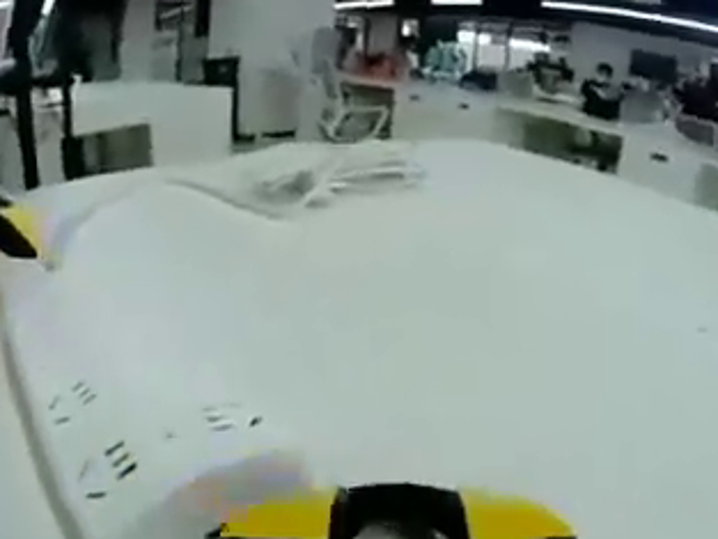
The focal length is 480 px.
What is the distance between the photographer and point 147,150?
199.5cm

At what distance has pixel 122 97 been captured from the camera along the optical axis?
185.5 cm

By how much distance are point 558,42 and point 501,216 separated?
5.338 m

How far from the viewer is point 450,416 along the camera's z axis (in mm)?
230

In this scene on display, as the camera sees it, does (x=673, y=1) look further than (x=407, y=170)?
Yes

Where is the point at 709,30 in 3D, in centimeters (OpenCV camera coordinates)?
(362.6, -258.5, 367.0)

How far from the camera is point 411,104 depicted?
2.939 metres

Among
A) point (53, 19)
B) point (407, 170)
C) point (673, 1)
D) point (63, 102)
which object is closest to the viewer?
point (407, 170)

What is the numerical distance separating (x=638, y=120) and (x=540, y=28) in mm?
2737

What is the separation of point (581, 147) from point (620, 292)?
301.6 centimetres

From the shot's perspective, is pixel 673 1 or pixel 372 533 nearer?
pixel 372 533

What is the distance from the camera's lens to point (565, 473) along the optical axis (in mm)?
193

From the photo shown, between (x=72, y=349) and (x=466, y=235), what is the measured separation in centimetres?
36.3

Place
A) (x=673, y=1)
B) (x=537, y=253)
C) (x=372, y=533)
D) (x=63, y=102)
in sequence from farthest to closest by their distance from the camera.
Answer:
(x=673, y=1) → (x=63, y=102) → (x=537, y=253) → (x=372, y=533)

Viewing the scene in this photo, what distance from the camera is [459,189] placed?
25.11 inches

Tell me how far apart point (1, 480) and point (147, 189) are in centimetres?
45.9

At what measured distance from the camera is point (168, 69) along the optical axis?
4.835 metres

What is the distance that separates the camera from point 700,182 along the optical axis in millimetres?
1764

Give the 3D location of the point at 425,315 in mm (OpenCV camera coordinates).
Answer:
(44, 31, 321)

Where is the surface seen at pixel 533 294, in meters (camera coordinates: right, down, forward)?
(0.135, 0.019, 0.359)

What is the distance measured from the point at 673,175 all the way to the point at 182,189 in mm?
2069

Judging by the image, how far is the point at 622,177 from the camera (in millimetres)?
2005

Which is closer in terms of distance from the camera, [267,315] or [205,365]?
[205,365]
